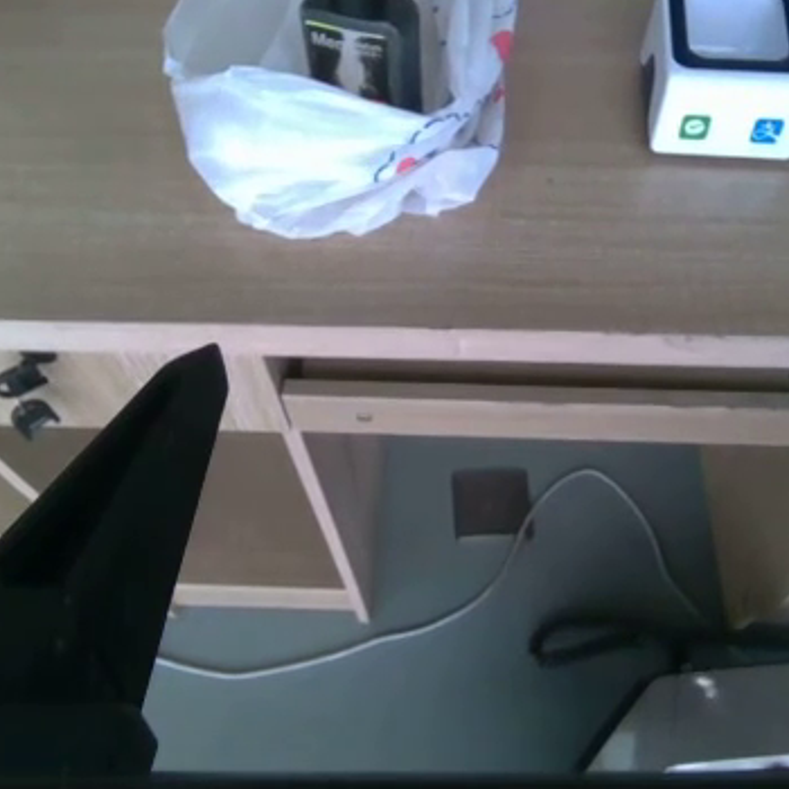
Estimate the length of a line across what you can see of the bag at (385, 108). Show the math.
True size ≈ 19.6 cm
Endpoints: (176, 108), (503, 108)
Size in pixels = 503 - 176 = 327 px
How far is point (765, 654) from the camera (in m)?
0.992
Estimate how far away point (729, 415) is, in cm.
51.1
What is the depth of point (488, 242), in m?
0.446
